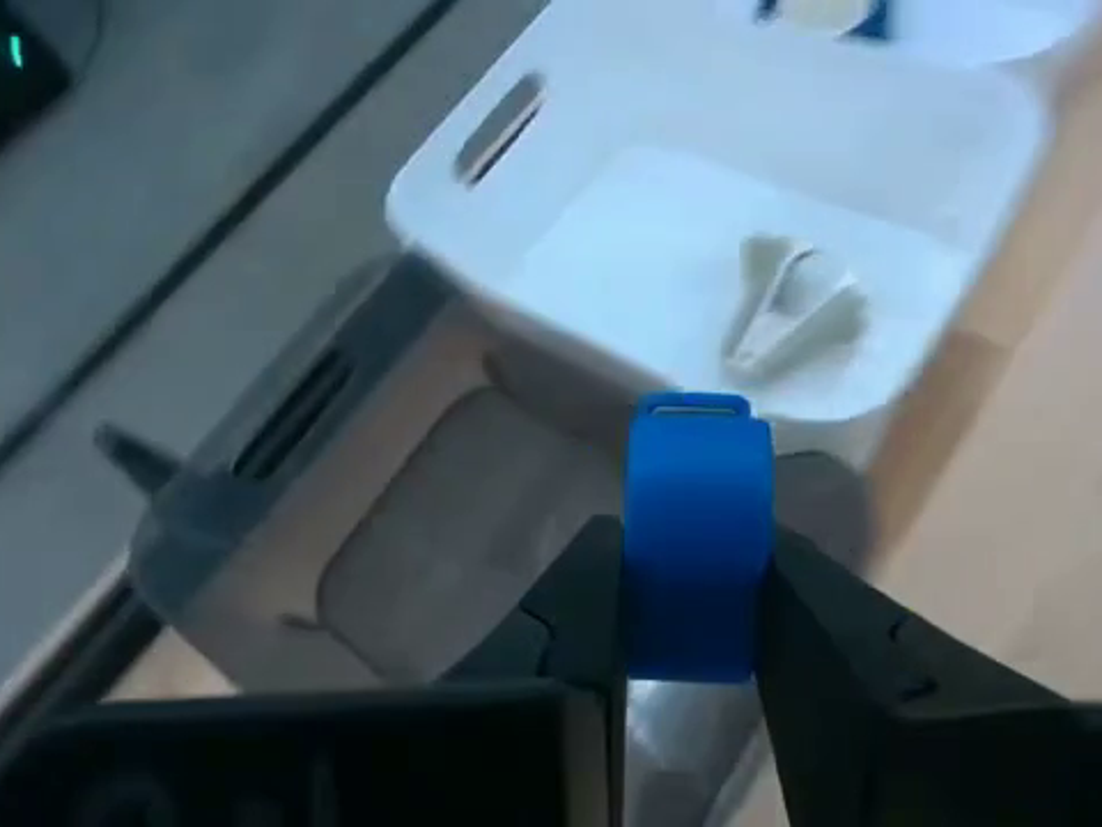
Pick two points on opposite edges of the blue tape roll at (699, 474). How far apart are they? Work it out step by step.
Real size ≈ 1.8 cm
Edge pixels: (626, 536), (773, 539)
Size in pixels = √((773 - 626)² + (539 - 536)²) = 147 px
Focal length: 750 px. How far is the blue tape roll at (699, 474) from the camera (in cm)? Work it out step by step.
Depth = focal length × real size / size in pixels = 750 × 1.8 / 147 = 9.2 cm
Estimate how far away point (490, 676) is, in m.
0.062
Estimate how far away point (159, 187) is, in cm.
180.6
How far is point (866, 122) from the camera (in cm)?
27.5
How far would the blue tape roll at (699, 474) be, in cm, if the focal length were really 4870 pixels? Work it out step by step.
Depth = focal length × real size / size in pixels = 4870 × 1.8 / 147 = 59.6 cm
